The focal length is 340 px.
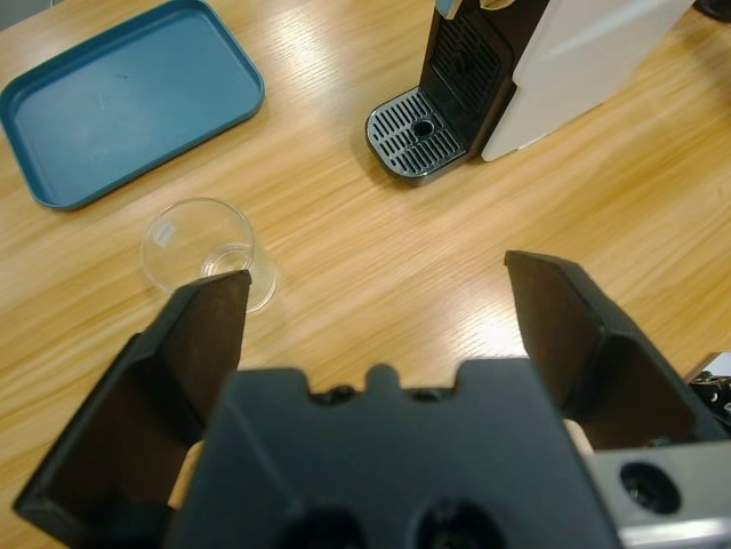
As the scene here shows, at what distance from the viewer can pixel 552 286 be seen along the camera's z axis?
9.4 centimetres

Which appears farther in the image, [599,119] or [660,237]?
[599,119]

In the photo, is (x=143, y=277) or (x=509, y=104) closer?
(x=509, y=104)

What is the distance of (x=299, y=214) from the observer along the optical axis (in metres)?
0.322

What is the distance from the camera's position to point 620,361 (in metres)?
0.074

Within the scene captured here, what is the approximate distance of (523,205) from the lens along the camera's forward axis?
336mm

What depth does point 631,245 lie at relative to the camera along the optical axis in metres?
0.333

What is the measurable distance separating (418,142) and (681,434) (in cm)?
30.9

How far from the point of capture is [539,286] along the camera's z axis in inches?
3.94

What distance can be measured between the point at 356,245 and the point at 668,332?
30.5 cm

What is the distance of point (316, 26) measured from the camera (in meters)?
0.367

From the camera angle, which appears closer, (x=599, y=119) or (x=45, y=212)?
(x=45, y=212)

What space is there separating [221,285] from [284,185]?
251 millimetres

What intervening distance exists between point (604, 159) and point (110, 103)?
508mm

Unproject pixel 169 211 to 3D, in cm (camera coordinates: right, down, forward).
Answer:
(-14.0, -5.9, 23.2)

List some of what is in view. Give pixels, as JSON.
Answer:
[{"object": "glass", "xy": [207, 247]}]

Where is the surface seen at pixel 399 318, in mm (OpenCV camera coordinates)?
(23, 20, 307)

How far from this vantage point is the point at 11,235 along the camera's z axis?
302 millimetres
